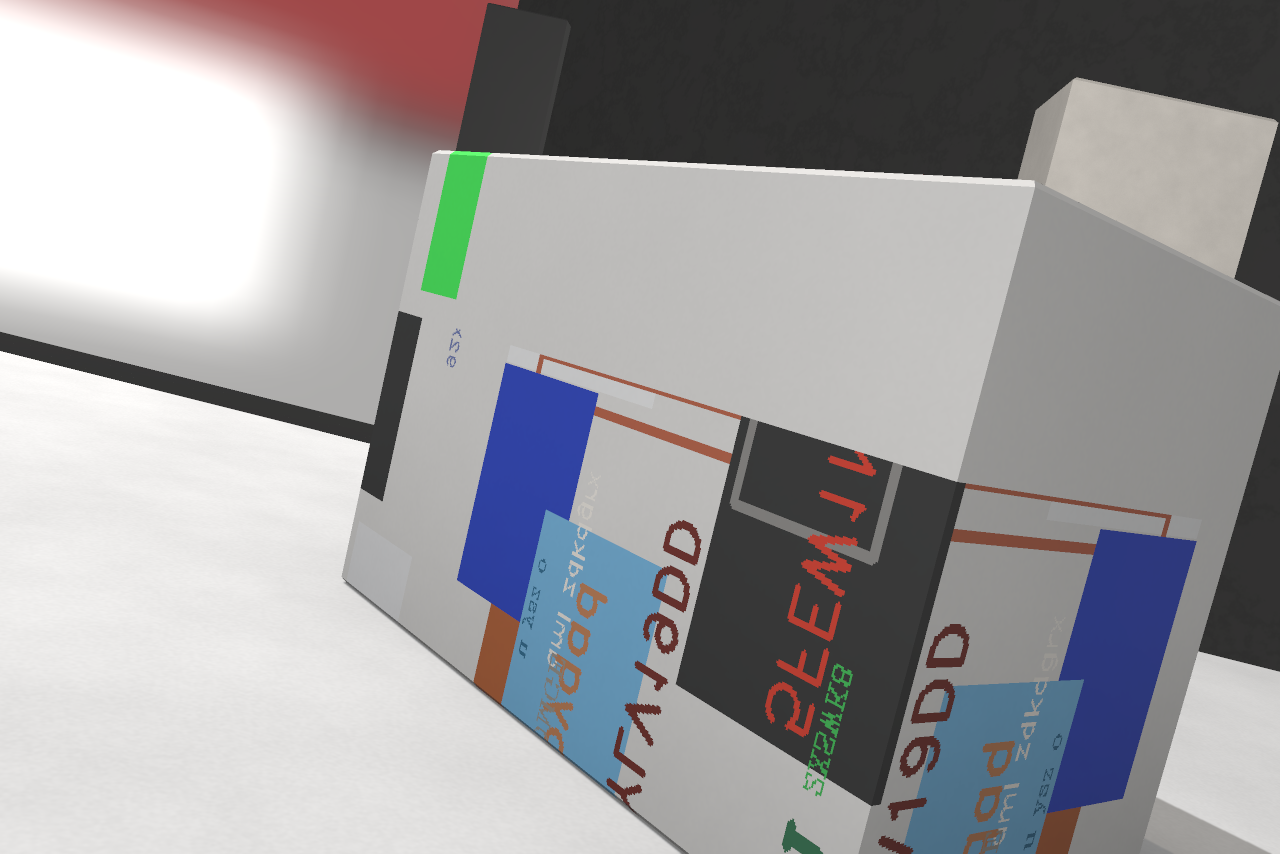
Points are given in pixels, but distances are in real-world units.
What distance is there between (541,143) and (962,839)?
3.21m

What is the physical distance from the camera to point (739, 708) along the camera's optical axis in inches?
4.82

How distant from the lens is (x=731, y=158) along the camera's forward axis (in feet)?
12.72

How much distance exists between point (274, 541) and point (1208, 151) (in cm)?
132.9

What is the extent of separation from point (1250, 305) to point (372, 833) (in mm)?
118

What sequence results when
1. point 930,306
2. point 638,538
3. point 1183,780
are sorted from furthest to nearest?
point 1183,780 > point 638,538 > point 930,306

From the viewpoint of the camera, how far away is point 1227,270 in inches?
50.52

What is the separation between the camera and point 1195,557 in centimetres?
14.0

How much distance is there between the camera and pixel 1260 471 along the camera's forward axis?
2.40 metres

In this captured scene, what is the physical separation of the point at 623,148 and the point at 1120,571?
14.454 feet

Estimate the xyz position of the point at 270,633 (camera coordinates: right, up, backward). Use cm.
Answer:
(-5.6, -3.1, -16.6)

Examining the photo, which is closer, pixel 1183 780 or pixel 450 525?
pixel 450 525

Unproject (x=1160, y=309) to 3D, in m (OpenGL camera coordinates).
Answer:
(0.057, 0.013, -0.121)

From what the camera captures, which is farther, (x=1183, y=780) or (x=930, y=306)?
(x=1183, y=780)

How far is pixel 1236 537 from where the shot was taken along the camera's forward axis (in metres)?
2.42

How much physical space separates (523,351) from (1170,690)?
100mm

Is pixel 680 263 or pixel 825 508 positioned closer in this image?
pixel 825 508

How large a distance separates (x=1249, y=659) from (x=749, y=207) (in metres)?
2.64

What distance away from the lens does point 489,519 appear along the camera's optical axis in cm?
16.6

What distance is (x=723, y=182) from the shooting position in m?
0.14

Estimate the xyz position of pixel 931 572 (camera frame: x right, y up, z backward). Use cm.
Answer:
(2.8, -1.4, -10.6)

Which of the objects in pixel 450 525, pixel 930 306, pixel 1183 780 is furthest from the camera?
pixel 1183 780

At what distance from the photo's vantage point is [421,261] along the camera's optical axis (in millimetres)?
192
